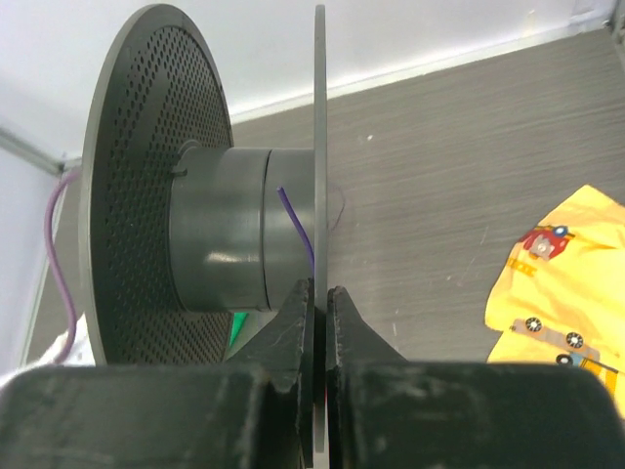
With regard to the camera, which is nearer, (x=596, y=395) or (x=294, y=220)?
(x=596, y=395)

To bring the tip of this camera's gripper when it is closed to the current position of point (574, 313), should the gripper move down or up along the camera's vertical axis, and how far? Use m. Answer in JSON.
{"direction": "down", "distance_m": 0.074}

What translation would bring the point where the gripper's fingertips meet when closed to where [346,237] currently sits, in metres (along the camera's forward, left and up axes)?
(0.526, -0.051, 0.014)

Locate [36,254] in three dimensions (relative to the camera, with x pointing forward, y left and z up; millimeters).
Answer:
(973, 621, -45)

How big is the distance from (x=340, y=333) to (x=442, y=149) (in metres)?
0.629

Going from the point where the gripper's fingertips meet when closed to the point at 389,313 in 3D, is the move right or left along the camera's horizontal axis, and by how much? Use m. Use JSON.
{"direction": "right", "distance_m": 0.108}

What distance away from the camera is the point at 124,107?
134 mm

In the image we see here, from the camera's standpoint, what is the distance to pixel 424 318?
0.585 metres

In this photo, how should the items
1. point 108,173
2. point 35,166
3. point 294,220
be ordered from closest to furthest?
point 108,173 < point 294,220 < point 35,166

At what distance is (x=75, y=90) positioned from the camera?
2.714ft

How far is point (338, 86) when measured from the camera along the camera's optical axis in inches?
31.36

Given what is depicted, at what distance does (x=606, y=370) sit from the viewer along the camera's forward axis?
46.8 centimetres

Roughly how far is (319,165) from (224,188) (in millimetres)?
64

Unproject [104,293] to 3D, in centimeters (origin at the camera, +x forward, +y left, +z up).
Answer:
(12.2, 5.9, -1.7)

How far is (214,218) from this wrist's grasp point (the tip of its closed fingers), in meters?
0.051

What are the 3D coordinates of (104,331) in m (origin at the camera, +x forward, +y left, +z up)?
(0.122, 0.059, -0.028)

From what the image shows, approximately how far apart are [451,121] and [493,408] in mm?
710

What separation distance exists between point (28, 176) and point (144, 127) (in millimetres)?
1039

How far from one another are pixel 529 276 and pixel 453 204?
0.157m

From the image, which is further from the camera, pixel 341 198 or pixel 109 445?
pixel 341 198

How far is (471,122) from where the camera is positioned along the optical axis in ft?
2.184

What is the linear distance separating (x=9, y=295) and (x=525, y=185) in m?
1.017

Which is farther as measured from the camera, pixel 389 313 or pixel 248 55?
pixel 248 55

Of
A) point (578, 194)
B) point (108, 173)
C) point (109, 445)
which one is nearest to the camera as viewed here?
point (109, 445)

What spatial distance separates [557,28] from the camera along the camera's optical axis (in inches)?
26.55

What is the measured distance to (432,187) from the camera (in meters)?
0.651

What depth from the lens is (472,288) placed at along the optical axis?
22.61 inches
